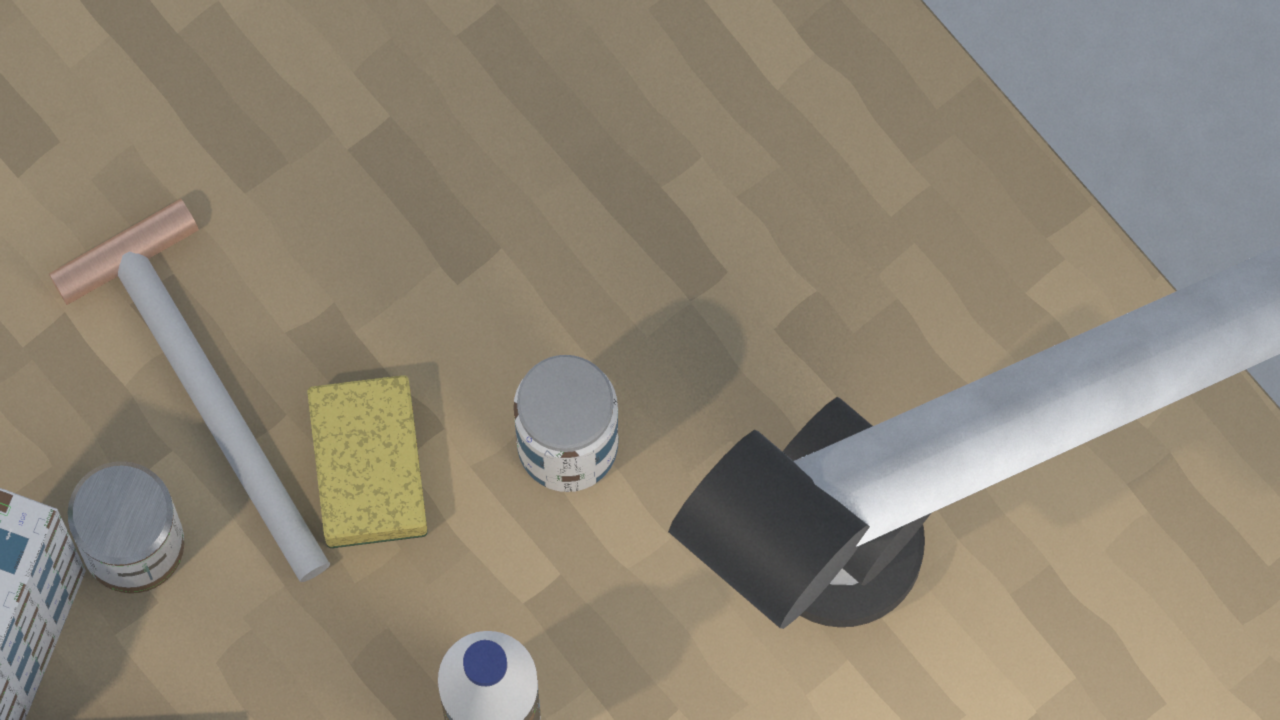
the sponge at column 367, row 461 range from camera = 408 centimeters
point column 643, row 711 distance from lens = 407 centimeters
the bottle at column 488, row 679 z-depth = 386 centimeters
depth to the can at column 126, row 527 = 399 centimeters
